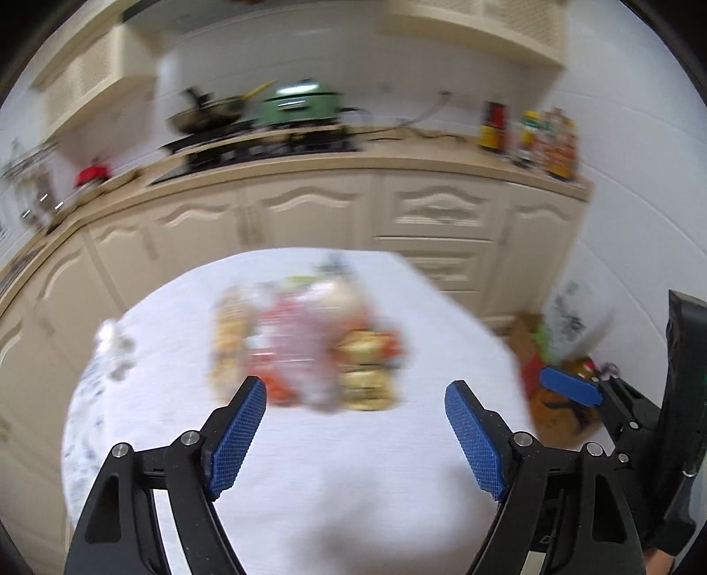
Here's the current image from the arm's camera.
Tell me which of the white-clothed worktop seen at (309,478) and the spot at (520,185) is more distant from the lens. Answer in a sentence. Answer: Between the white-clothed worktop seen at (309,478) and the spot at (520,185), the object deeper in the scene is the spot at (520,185).
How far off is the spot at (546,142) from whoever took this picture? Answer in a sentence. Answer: Seen from the camera, the spot at (546,142) lies at a depth of 29.7 inches.
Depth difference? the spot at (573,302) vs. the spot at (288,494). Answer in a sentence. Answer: Compared with the spot at (288,494), the spot at (573,302) is farther from the lens by 24.5 inches.
